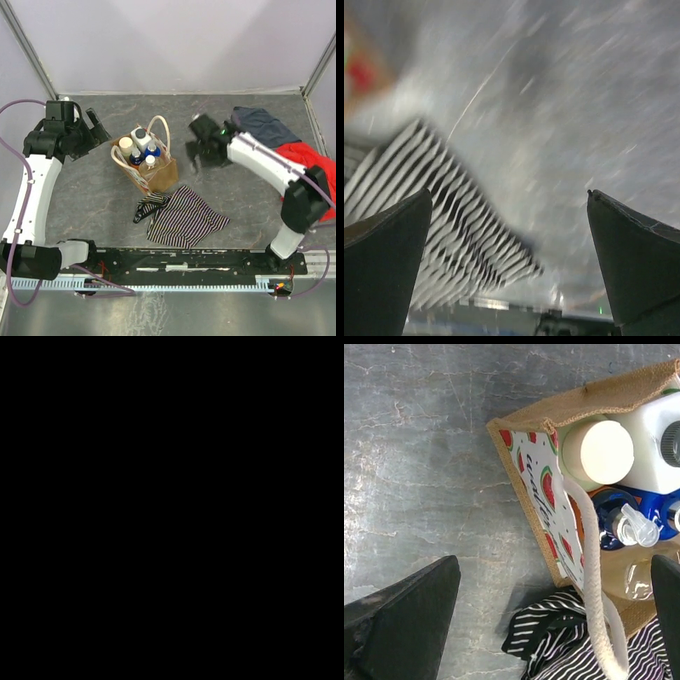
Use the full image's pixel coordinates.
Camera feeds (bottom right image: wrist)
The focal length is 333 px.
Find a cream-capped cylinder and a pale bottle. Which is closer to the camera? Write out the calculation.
Cream-capped cylinder: pixel (598, 453), depth ~ 24.4 cm
Pale bottle: pixel (632, 579), depth ~ 28.9 cm
Depths: 24.4 < 28.9
Closer to the camera: cream-capped cylinder
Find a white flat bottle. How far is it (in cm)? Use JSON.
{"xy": [649, 418], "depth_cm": 25.0}
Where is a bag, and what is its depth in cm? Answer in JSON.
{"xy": [553, 570], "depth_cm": 42.5}
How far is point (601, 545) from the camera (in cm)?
28.8
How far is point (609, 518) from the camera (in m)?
0.277
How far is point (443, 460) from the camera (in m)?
0.351
